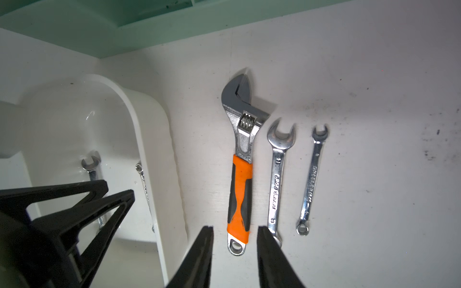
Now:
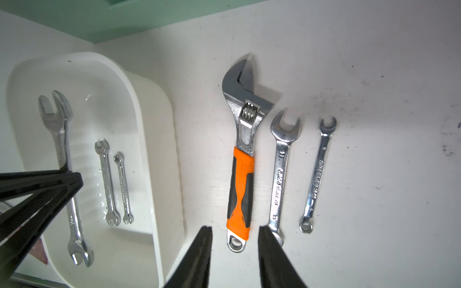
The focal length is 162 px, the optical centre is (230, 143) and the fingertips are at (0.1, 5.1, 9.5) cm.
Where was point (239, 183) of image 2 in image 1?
[238, 189]
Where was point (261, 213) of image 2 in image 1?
[259, 216]
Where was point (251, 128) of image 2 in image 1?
[249, 136]
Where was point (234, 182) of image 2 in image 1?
[233, 187]
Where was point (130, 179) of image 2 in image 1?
[132, 189]
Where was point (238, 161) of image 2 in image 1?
[237, 168]
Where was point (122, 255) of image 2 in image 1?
[126, 263]
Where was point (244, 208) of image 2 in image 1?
[243, 212]
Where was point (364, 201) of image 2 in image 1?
[356, 204]
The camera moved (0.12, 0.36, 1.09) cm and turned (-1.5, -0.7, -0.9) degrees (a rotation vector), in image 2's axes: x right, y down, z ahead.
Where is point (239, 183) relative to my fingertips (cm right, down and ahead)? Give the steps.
Same point in image 1: (238, 189)
Lens distortion: small
With the camera's turn undone = (238, 189) rotated by (1.5, 0.7, 0.9) degrees = (239, 185)
Disparity in y = 185 − 183 = 2 px, too small to triangulate
Estimated depth ≈ 17.4 cm
Right of the camera ≈ 0.9 cm
Down from the camera ≈ 4.0 cm
Offset = (right, down, depth) − fingertips = (0.9, 4.0, 17.4) − (0.1, 5.1, 9.5) = (0.8, -1.1, 7.9) cm
Is that point where the fingertips would close? no
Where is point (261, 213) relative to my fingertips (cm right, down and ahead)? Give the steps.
Same point in image 1: (259, 216)
Lens distortion: small
With the camera's turn undone = (259, 216) rotated by (1.5, 0.7, 0.9) degrees = (260, 212)
Disparity in x = 260 − 261 = -1 px, too small to triangulate
Estimated depth ≈ 19.0 cm
Right of the camera ≈ 3.6 cm
Down from the camera ≈ 7.6 cm
Offset = (right, down, depth) − fingertips = (3.6, 7.6, 19.0) − (0.1, 5.1, 9.5) = (3.5, 2.5, 9.5) cm
Is that point where the fingertips would close? no
